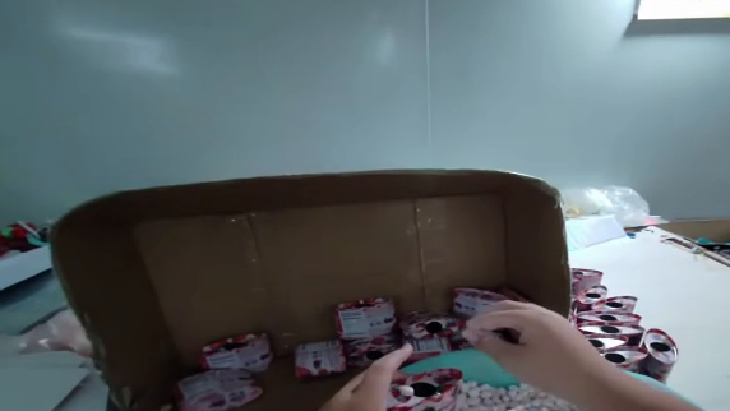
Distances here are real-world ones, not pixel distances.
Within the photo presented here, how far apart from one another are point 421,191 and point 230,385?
0.431 metres

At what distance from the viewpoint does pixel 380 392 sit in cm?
26.3

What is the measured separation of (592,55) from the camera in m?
1.137

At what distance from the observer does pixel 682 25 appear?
1109mm

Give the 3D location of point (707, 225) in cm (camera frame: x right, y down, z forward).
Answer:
(121.4, 7.8, 129.4)

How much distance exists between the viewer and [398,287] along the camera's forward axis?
60.1 cm

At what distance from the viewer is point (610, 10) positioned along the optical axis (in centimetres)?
109.8

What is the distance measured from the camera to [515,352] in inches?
11.05

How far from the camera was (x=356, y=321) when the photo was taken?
566 mm

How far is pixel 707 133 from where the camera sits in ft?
3.931

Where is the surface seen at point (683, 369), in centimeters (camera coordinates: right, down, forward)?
(43.1, 28.5, 44.3)

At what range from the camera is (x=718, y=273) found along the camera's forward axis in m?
0.723

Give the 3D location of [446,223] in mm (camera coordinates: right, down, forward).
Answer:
(125, 36, 603)
